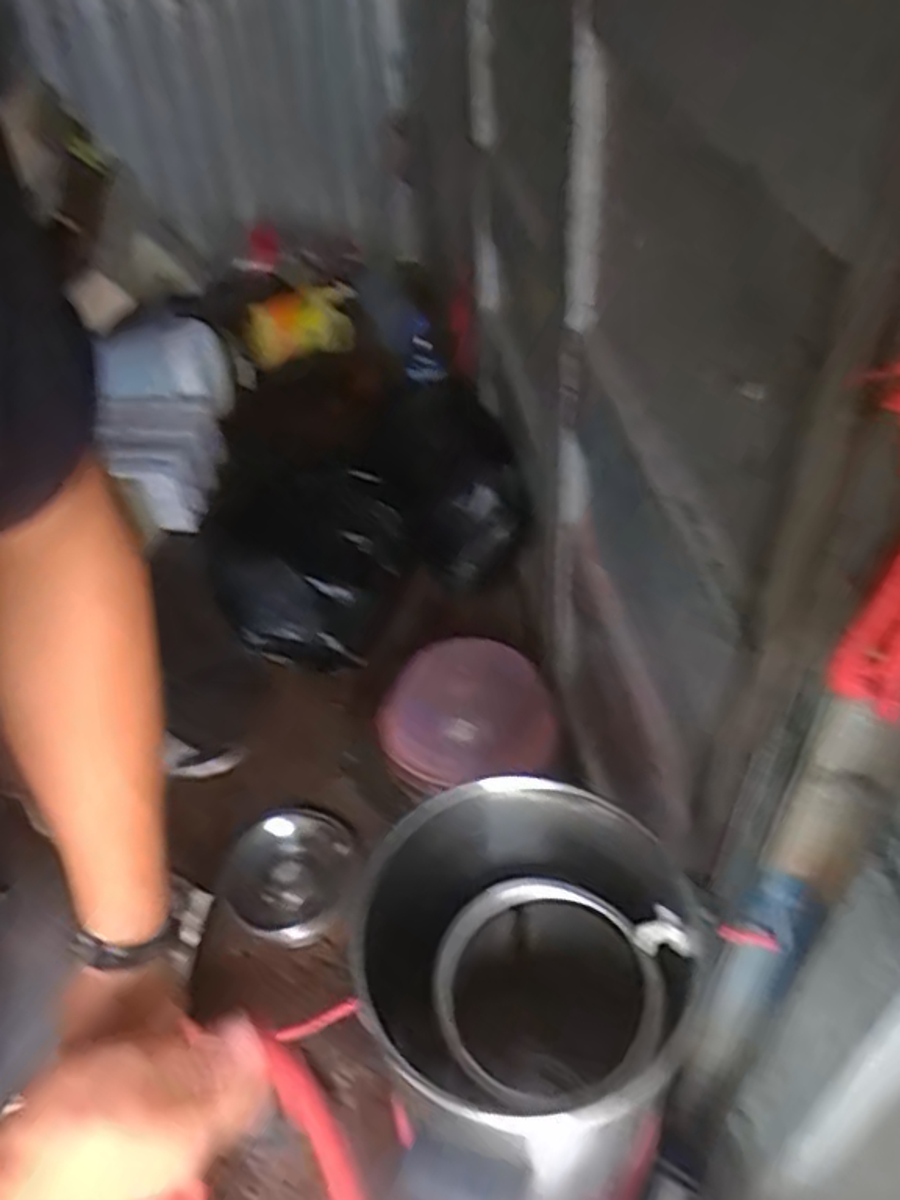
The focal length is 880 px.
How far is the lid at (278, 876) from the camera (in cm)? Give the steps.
Endpoints: (317, 807), (260, 938)
True size ≈ 22.7 cm
Apparent size = √((317 − 260)² + (938 − 807)²) = 143 px
Distance = focal length × true size ÷ apparent size = 880 × 22.7 ÷ 143 = 139.7 cm
